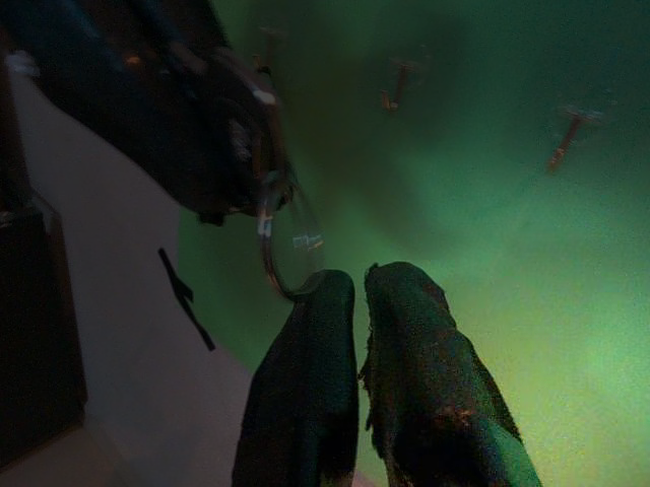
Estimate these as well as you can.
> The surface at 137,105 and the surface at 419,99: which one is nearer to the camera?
It looks like the surface at 137,105 is nearer.
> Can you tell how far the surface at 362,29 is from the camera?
The depth is 8.6 inches.
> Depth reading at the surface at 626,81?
Roughly 6.3 inches from the viewpoint.
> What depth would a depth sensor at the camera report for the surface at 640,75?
The depth is 6.1 inches.
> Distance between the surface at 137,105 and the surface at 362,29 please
Approximately 7.3 inches.
